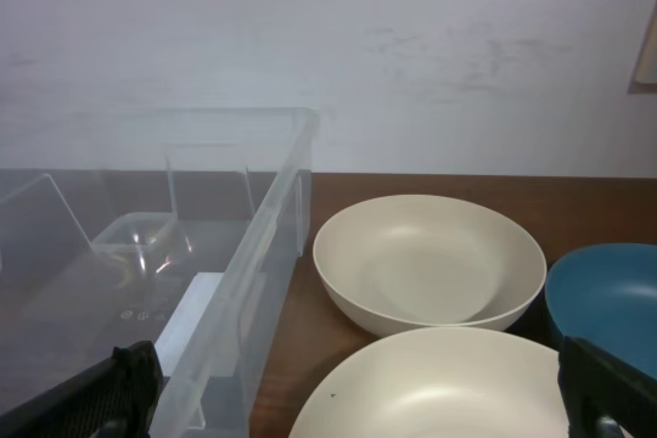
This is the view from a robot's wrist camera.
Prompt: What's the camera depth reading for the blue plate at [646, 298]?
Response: 34.2 centimeters

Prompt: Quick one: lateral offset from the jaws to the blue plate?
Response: 25.9 centimeters right

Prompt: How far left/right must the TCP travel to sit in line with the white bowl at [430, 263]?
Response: 8.2 centimeters right

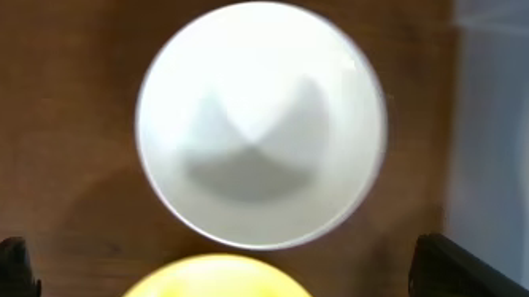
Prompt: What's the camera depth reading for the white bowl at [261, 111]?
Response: 30.0 centimeters

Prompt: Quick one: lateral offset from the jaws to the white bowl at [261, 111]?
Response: 1.9 centimeters right

